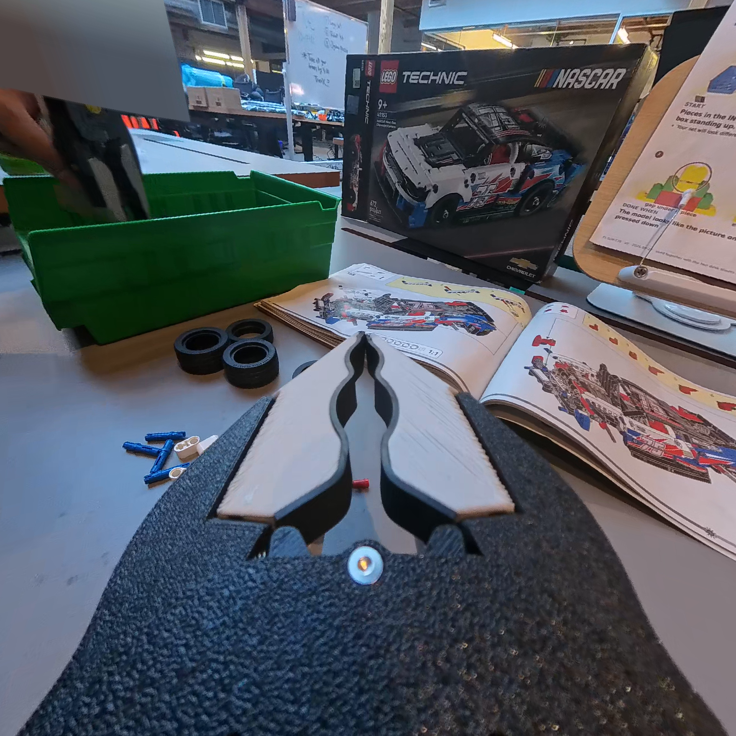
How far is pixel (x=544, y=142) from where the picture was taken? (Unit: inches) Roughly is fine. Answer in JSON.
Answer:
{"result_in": 16}
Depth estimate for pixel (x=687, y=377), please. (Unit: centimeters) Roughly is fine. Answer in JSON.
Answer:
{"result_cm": 32}
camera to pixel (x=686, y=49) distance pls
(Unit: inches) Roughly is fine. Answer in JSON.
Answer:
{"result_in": 38}
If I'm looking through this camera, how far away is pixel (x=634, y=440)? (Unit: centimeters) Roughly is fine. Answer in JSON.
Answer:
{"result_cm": 23}
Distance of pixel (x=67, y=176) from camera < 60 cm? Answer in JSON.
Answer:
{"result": true}
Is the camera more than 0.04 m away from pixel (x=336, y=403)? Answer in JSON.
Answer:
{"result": true}
